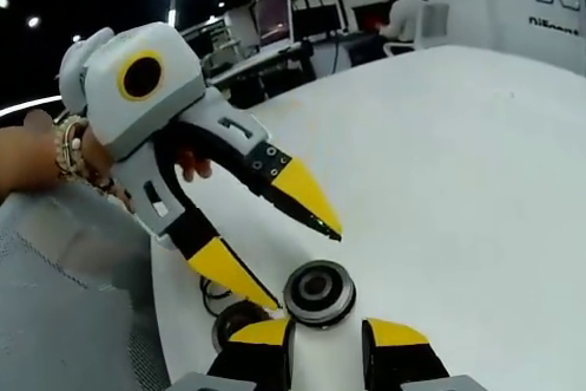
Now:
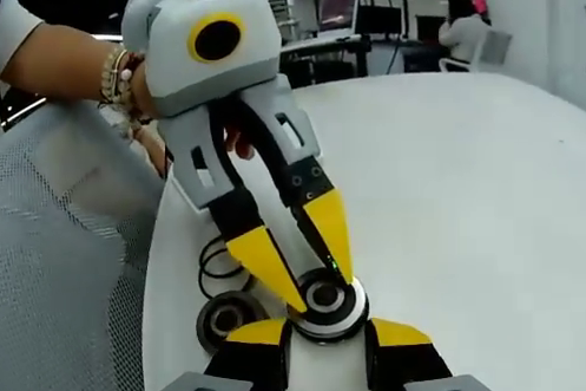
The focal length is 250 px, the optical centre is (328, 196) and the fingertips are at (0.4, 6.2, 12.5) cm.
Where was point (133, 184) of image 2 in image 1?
[120, 236]
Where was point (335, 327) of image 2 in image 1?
[330, 310]
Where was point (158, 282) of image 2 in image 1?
[168, 316]
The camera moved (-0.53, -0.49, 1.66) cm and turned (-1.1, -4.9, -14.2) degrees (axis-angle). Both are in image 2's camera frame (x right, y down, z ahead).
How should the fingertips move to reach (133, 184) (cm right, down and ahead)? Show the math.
Same point in image 1: (120, 236)
Lens distortion: too large to triangulate
Depth by eye ≈ 23.0 cm
Right of the camera ≈ -23.1 cm
Down from the camera ≈ -1.3 cm
Offset = (right, down, depth) - fingertips = (-23.1, -1.3, 23.0) - (0.4, 6.2, 12.5) = (-23.5, -7.5, 10.5) cm
Is that point where the fingertips would close? no
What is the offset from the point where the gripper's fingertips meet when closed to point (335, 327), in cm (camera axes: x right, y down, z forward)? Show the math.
Same point in image 1: (330, 310)
Lens distortion: too large to triangulate
Depth by eye ≈ 11.0 cm
Right of the camera ≈ 0.3 cm
Down from the camera ≈ 6.4 cm
Offset = (right, down, depth) - fingertips = (0.3, 6.4, 11.0) - (0.4, 6.2, 12.5) = (-0.1, 0.2, -1.5) cm
Is that point where the fingertips would close? yes
